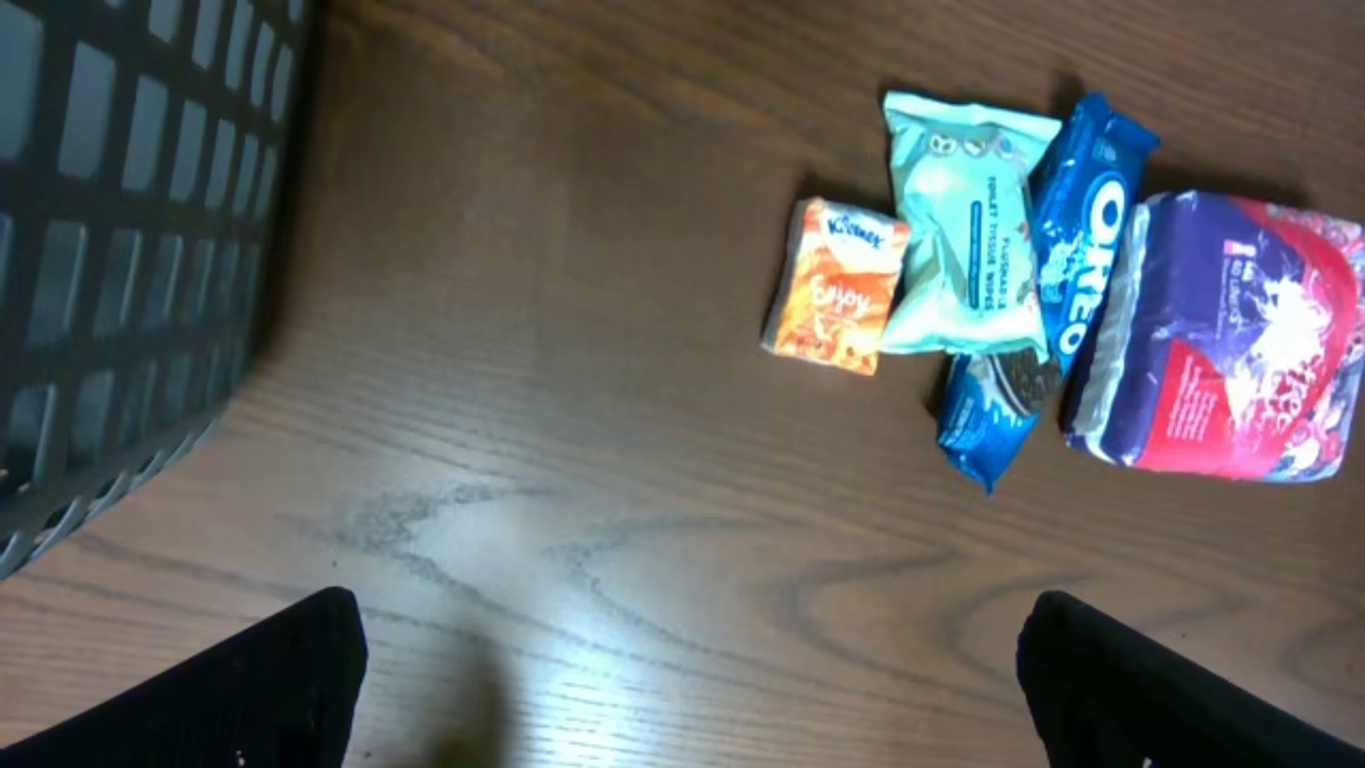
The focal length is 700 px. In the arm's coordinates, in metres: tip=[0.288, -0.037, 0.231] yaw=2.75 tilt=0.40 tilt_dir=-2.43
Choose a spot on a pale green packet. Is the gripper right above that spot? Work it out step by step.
Pale green packet: at (969, 148)
Where the gripper would land: (590, 403)
Offset right in the picture ≈ 0.167 m
Offset up in the picture ≈ 0.119 m
Picture right, in the arm's axes = (cos(yaw), sin(yaw)) = (cos(2.75), sin(2.75)) = (-0.924, 0.382)
Picture up, in the arm's axes = (-sin(yaw), cos(yaw)) = (-0.382, -0.924)
Move = offset right × picture right + offset up × picture up = 0.167 × (-0.924, 0.382) + 0.119 × (-0.382, -0.924) = (-0.200, -0.046) m
New position = tip + move = (0.288, -0.037) + (-0.200, -0.046) = (0.088, -0.083) m
Distance to move = √((-0.200)² + (-0.046)²) = 0.205 m
Lined up (within 0.02 m)? 0.205 ≥ 0.02, so no
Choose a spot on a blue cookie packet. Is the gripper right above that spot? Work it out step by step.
Blue cookie packet: at (1003, 385)
Where the gripper would land: (590, 403)
Offset right in the picture ≈ 0.196 m
Offset up in the picture ≈ 0.011 m
Picture right, in the arm's axes = (cos(yaw), sin(yaw)) = (cos(2.75), sin(2.75)) = (-0.924, 0.382)
Picture up, in the arm's axes = (-sin(yaw), cos(yaw)) = (-0.382, -0.924)
Move = offset right × picture right + offset up × picture up = 0.196 × (-0.924, 0.382) + 0.011 × (-0.382, -0.924) = (-0.185, 0.065) m
New position = tip + move = (0.288, -0.037) + (-0.185, 0.065) = (0.103, 0.028) m
Distance to move = √((-0.185)² + 0.065²) = 0.196 m
Lined up (within 0.02 m)? 0.196 ≥ 0.02, so no
